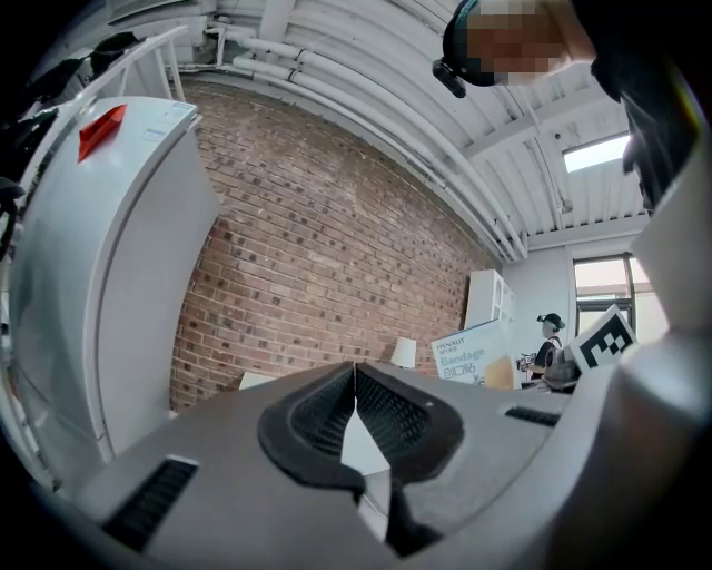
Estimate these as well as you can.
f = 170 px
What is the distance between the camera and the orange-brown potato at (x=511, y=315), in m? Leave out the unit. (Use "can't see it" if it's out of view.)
can't see it
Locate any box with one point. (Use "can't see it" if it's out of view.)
(x=473, y=355)
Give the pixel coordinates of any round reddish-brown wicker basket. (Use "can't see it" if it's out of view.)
can't see it
